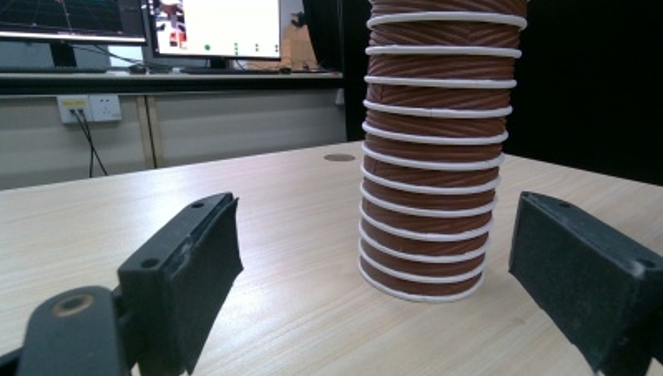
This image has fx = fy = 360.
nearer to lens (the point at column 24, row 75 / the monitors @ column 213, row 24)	point at column 24, row 75
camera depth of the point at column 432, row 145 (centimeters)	19.0
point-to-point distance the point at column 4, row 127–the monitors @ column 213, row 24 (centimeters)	88.6
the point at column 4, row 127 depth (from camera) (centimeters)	109.8
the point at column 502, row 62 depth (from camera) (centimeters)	18.3
